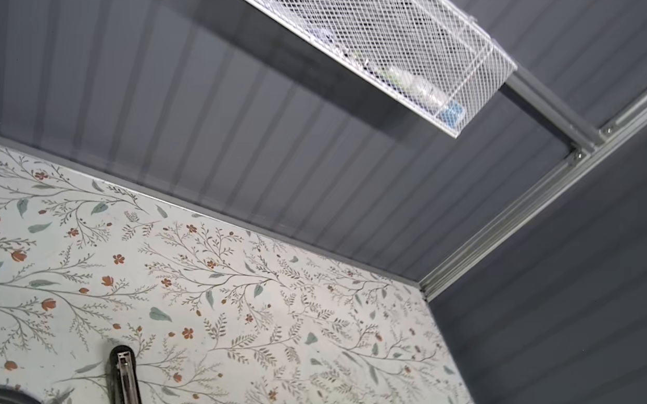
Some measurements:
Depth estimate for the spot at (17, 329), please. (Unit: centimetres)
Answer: 32.7 centimetres.
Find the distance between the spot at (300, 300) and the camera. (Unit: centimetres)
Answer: 63.4 centimetres.
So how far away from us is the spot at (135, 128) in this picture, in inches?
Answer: 21.8 inches.
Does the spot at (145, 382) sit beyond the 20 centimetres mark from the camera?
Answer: Yes.
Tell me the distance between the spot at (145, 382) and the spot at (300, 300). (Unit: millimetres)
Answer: 309 millimetres.
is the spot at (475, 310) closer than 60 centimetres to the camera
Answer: No.
